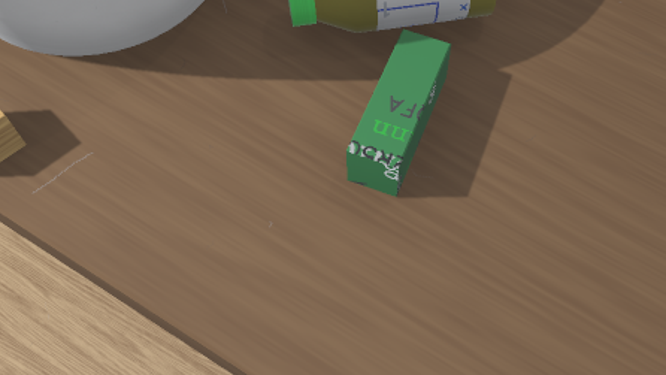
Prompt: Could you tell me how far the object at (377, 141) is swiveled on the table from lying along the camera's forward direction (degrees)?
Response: 26°.

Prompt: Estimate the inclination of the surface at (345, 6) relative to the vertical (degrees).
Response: 23°.

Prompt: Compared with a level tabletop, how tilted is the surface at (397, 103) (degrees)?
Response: 0°.

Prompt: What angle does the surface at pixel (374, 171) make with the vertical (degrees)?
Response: 0°.

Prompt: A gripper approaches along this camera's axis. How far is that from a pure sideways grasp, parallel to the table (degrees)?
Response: 61°.

